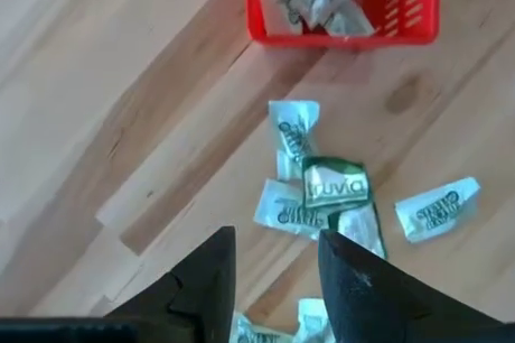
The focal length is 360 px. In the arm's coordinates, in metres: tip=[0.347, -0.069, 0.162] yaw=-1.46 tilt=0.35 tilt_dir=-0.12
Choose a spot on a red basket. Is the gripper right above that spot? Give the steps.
Red basket: at (396, 1)
Spot straight below the gripper: (244, 209)
Offset right in the picture ~ 0.104 m
Offset up in the picture ~ 0.145 m
Picture right, in the arm's axes = (cos(yaw), sin(yaw)) = (cos(-1.46), sin(-1.46)) = (0.111, -0.994)
Picture up, in the arm's axes = (-sin(yaw), cos(yaw)) = (0.994, 0.111)
Move = offset right * picture right + offset up * picture up = 0.104 * (0.111, -0.994) + 0.145 * (0.994, 0.111) = (0.156, -0.087) m
Goal = tip + move = (0.347, -0.069) + (0.156, -0.087) = (0.503, -0.156) m
Length of the move = sqrt(0.156**2 + (-0.087)**2) = 0.179 m
Lined up (within 0.02 m)? 0.179 >= 0.02, so no
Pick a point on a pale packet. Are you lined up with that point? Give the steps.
Pale packet: at (282, 214)
Spot straight below the gripper: (244, 209)
Offset right in the picture ~ 0.028 m
Offset up in the picture ~ -0.004 m
Picture right, in the arm's axes = (cos(yaw), sin(yaw)) = (cos(-1.46), sin(-1.46)) = (0.111, -0.994)
Picture up, in the arm's axes = (-sin(yaw), cos(yaw)) = (0.994, 0.111)
Move = offset right * picture right + offset up * picture up = 0.028 * (0.111, -0.994) + (-0.004) * (0.994, 0.111) = (-0.001, -0.028) m
Goal = tip + move = (0.347, -0.069) + (-0.001, -0.028) = (0.346, -0.097) m
Length of the move = sqrt((-0.001)**2 + (-0.028)**2) = 0.028 m
Lined up (within 0.02 m)? 0.028 >= 0.02, so no
